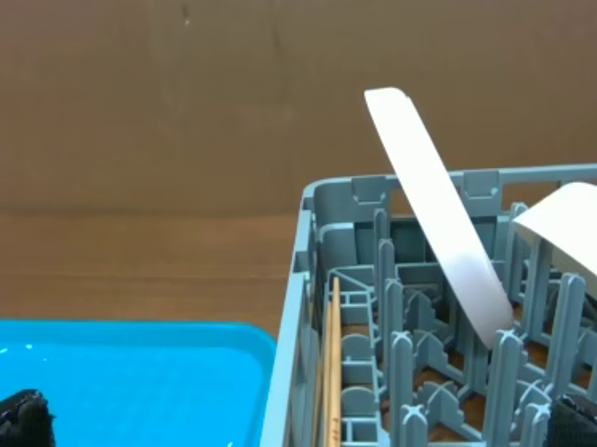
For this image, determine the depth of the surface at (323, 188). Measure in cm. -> 45.1 centimeters.
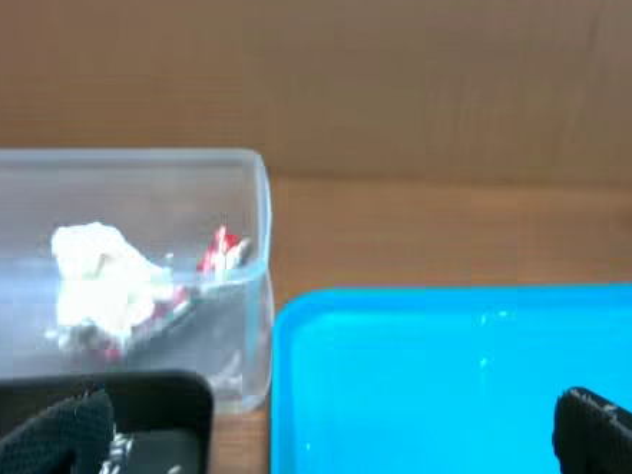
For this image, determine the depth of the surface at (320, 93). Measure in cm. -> 57.0 centimeters.
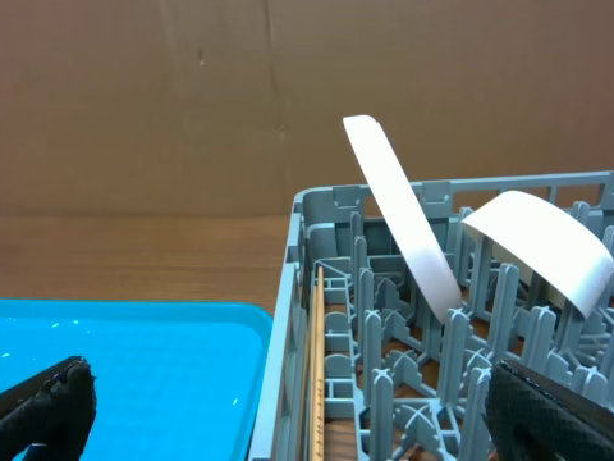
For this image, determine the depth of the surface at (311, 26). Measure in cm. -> 53.9 centimeters.
